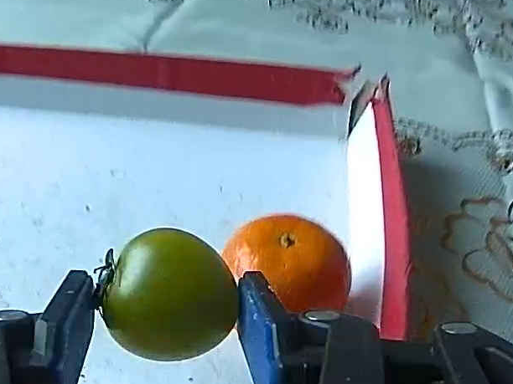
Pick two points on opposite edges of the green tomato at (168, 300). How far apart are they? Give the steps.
Real size ≈ 2.9 cm
Endpoints: (168, 228), (168, 360)
Apparent size = 360 - 228 = 132 px
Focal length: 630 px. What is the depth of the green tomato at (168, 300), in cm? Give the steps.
Depth = focal length * real size / apparent size = 630 * 2.9 / 132 = 13.8 cm
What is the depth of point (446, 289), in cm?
21.4
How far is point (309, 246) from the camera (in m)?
0.186
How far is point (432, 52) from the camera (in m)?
0.381
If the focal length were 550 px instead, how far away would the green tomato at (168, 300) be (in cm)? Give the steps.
Depth = focal length * real size / apparent size = 550 * 2.9 / 132 = 12.1 cm
